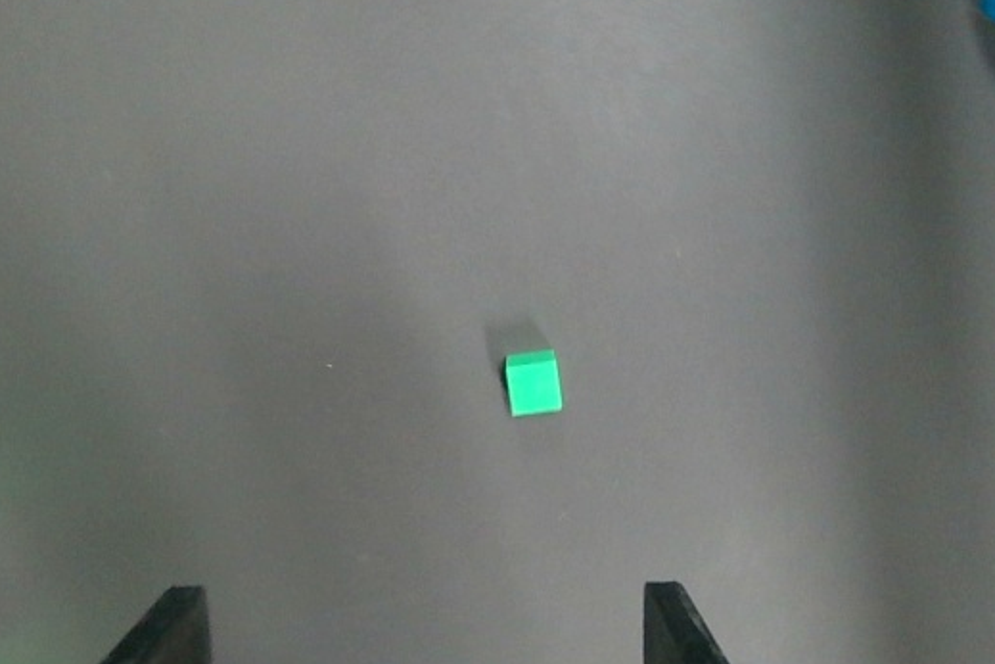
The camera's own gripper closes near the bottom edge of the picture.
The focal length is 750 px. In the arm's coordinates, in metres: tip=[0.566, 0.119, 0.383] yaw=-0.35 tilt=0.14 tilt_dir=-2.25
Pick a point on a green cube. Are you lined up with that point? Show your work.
Green cube: at (532, 373)
Going straight down, the gripper lands at: (484, 321)
Gap right in the image ≈ 0.034 m
Gap up in the image ≈ -0.035 m
Image right, in the arm's axes = (cos(yaw), sin(yaw)) = (cos(-0.35), sin(-0.35)) = (0.939, -0.343)
Image up, in the arm's axes = (-sin(yaw), cos(yaw)) = (0.343, 0.939)
Move = gap right × image right + gap up × image up = 0.034 × (0.939, -0.343) + (-0.035) × (0.343, 0.939) = (0.020, -0.045) m
New position = tip + move = (0.566, 0.119) + (0.020, -0.045) = (0.586, 0.074) m
Length of the move = √(0.020² + (-0.045)²) = 0.049 m
Lined up (within 0.02 m)? 0.049 ≥ 0.02, so no
